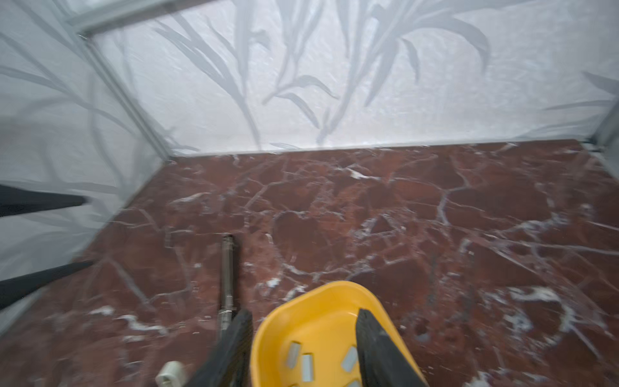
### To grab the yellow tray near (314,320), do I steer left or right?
Right

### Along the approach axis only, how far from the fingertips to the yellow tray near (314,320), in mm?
145 millimeters

